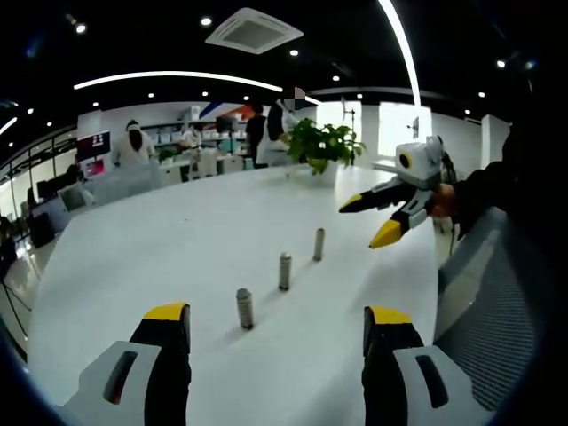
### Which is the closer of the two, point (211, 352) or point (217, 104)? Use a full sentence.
In the comparison between point (211, 352) and point (217, 104), the closer to the camera is point (211, 352).

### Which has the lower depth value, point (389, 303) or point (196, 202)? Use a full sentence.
Between point (389, 303) and point (196, 202), the one more in the foreground is point (389, 303).

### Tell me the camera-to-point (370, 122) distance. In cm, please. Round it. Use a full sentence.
Measured from the camera, point (370, 122) is 430 centimetres away.

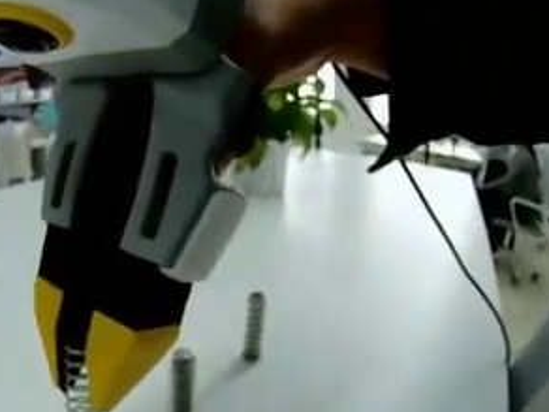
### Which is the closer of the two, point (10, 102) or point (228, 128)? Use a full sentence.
In the comparison between point (10, 102) and point (228, 128), the closer to the camera is point (228, 128).

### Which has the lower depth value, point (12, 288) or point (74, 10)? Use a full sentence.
Between point (12, 288) and point (74, 10), the one more in the foreground is point (74, 10).

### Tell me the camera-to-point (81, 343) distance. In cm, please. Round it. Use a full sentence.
Measured from the camera, point (81, 343) is 14 centimetres away.

